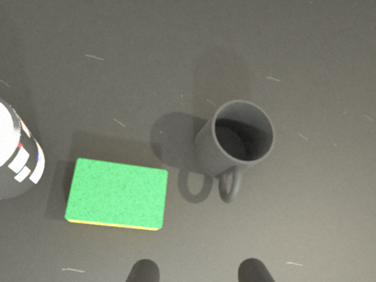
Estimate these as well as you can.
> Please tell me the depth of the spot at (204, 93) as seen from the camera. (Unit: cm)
42.5
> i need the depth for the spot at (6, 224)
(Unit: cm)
32.0
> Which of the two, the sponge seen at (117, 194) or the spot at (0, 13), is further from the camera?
spot at (0, 13)
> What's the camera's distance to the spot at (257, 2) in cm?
50.2
